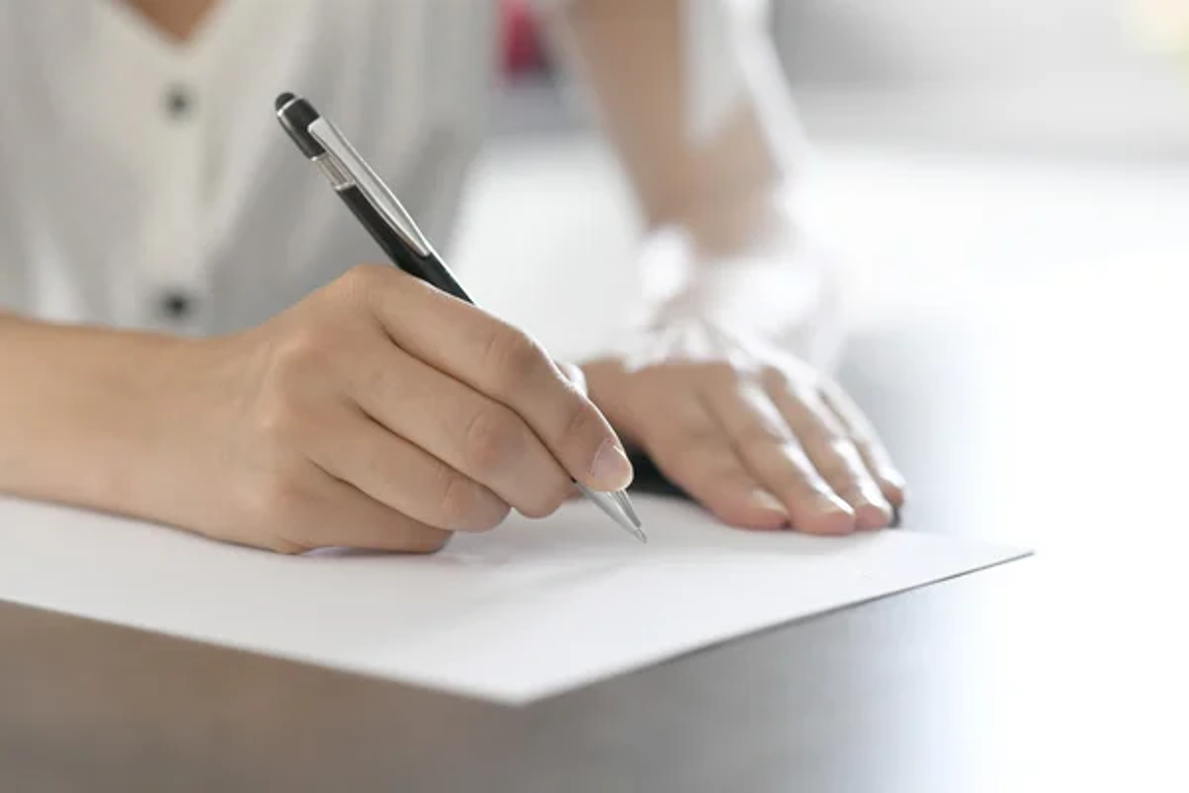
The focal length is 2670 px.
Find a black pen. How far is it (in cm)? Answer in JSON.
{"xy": [401, 236], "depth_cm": 62.6}
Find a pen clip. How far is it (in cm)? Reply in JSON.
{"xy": [365, 183], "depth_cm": 62.0}
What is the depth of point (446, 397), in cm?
61.0
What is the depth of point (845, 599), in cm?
58.7
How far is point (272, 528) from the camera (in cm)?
62.5
